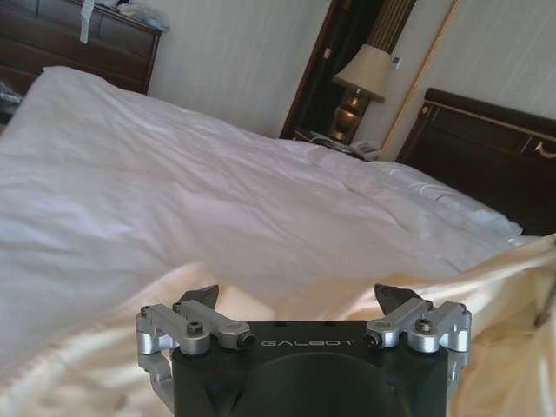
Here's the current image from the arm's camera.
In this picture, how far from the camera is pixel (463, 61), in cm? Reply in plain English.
Pixel (463, 61) has a depth from the camera of 221.1 centimetres.
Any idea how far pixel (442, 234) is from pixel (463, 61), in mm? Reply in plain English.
The segment joining pixel (442, 234) and pixel (463, 61) has a length of 1712 millimetres.
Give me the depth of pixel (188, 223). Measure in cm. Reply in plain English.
Seen from the camera, pixel (188, 223) lies at a depth of 58.5 centimetres.
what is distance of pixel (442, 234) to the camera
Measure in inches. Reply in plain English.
The estimated depth of pixel (442, 234) from the camera is 41.6 inches.
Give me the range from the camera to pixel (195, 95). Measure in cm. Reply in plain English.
The depth of pixel (195, 95) is 344.1 centimetres.
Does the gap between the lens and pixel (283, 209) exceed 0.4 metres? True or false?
true
